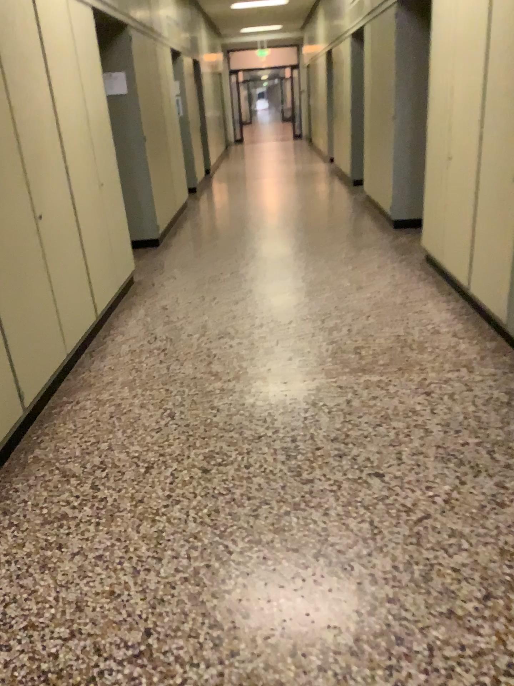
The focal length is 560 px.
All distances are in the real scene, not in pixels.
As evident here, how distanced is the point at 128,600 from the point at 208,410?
3.89 feet

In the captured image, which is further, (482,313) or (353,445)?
(482,313)

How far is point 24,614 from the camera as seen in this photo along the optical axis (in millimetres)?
1797

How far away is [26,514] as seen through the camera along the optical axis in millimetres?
2248

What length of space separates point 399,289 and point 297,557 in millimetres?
2850

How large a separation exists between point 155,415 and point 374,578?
144 centimetres

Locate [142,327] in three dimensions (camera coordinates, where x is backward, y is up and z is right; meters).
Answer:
(-4.09, 0.06, -0.83)

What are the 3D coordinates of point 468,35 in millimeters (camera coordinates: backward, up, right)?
(-3555, 1907, 1350)

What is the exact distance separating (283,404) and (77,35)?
2.79m

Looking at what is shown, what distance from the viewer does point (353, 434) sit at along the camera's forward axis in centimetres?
260

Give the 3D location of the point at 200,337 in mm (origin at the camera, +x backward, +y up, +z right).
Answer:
(-3818, -15, -375)

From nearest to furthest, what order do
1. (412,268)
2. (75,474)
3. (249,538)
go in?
(249,538)
(75,474)
(412,268)

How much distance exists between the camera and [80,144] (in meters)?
3.75

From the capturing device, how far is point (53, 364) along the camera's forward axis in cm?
307

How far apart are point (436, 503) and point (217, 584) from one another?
0.88m

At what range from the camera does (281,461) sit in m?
2.45

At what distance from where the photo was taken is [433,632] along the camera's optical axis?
5.36 ft

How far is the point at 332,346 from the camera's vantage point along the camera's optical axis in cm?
352

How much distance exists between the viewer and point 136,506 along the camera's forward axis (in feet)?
7.36

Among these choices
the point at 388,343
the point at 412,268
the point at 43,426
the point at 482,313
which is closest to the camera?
the point at 43,426

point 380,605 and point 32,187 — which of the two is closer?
point 380,605

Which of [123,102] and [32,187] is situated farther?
[123,102]

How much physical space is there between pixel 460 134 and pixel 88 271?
268 centimetres
